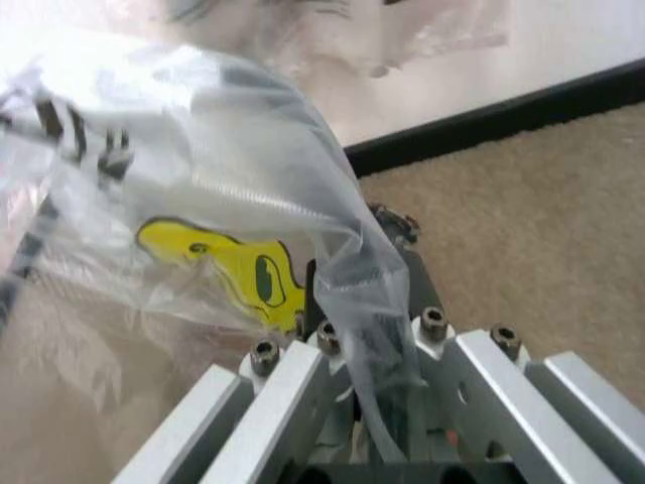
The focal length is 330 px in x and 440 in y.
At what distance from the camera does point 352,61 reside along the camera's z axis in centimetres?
34.1

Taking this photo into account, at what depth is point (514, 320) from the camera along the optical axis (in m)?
0.366

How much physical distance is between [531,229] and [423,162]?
165mm

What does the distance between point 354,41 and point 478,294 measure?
263 mm

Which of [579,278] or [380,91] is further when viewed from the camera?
[380,91]

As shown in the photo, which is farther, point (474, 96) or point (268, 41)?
point (474, 96)

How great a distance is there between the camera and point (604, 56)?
39.7 cm

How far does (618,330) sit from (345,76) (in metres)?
0.362

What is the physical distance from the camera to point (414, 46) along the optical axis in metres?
0.266

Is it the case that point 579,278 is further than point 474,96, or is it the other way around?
point 474,96

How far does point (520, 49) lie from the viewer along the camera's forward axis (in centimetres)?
39.6

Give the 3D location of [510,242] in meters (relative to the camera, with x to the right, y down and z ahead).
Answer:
(0.246, -0.002, 0.411)

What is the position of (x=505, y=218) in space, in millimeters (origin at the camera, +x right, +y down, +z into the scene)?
(249, -26, 428)

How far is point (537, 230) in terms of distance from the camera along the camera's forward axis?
1.329 ft

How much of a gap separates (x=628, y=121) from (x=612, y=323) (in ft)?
0.744

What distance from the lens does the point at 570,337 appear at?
0.338m

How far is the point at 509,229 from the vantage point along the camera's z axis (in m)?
0.420

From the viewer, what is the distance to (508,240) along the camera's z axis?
41.4cm

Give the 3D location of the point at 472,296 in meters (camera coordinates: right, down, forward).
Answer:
(0.190, 0.048, 0.397)

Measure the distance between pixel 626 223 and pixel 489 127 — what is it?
0.591 feet

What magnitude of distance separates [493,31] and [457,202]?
0.839ft
